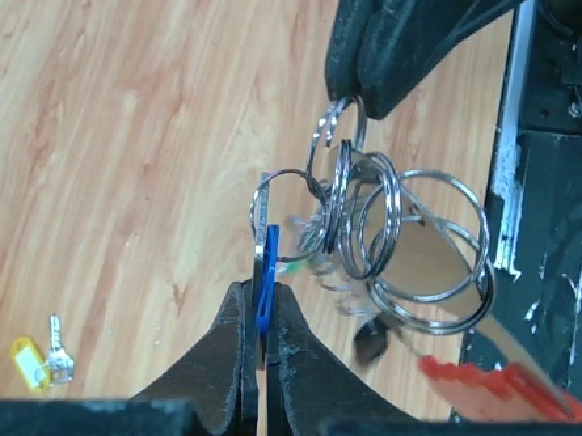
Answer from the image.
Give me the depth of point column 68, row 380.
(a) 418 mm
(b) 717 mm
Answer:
(a)
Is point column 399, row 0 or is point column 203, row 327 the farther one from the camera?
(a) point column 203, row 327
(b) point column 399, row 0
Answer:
(a)
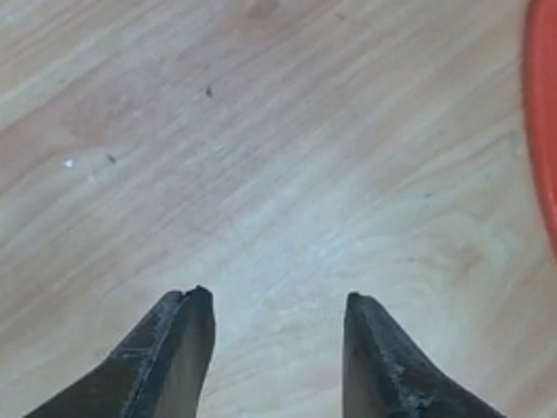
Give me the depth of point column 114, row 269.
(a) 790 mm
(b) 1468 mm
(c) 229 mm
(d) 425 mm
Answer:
(c)
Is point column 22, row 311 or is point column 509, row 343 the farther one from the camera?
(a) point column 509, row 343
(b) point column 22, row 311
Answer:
(a)
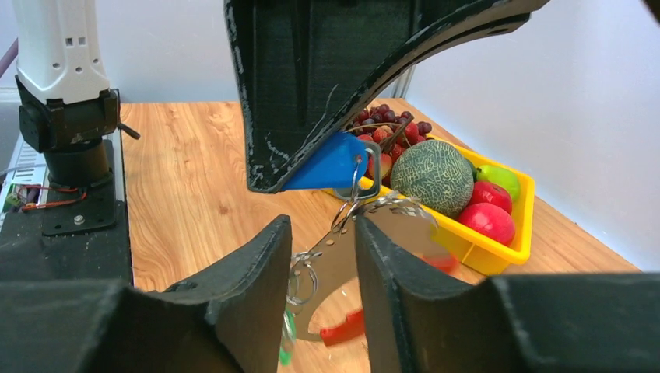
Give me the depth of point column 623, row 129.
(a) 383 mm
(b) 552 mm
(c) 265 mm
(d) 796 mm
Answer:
(b)
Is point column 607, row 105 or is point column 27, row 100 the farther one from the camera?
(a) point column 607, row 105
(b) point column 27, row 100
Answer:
(a)
